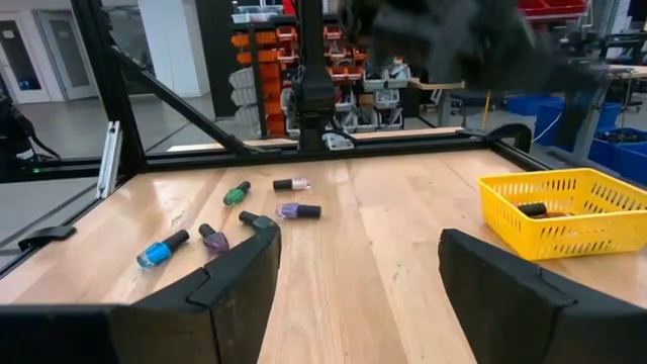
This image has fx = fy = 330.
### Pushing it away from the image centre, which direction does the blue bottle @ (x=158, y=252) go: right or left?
left

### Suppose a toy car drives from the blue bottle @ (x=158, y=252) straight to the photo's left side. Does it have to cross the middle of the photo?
no

